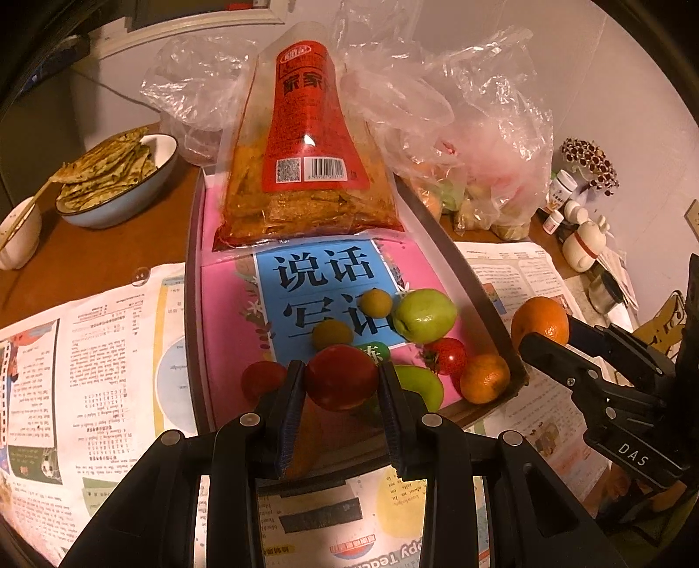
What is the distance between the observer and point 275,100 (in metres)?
0.20

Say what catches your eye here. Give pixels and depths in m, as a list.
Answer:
- dark red tomato (342, 382): 0.104 m
- pink-and-blue book (323, 297): 0.211 m
- red-labelled snack bag (306, 144): 0.193 m

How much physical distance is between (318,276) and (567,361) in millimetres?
189

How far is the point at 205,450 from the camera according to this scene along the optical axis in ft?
0.22

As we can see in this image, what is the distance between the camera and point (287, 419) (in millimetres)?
81

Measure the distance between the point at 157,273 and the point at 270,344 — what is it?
0.13 m

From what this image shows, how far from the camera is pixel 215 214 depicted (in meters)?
0.24

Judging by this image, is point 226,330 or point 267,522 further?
point 226,330

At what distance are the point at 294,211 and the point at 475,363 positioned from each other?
18.4 cm

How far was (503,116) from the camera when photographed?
197 millimetres

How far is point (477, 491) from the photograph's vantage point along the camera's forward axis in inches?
5.74

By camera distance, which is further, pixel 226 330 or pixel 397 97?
pixel 397 97

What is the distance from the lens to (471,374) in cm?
16.6

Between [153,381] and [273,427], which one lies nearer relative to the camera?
[273,427]

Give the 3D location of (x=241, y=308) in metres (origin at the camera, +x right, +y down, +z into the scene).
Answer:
(-0.077, 0.007, 0.192)

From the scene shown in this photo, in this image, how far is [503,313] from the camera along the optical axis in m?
0.25

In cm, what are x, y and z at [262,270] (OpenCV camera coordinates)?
(-6.8, -2.4, 21.5)

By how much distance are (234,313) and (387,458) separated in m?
0.14
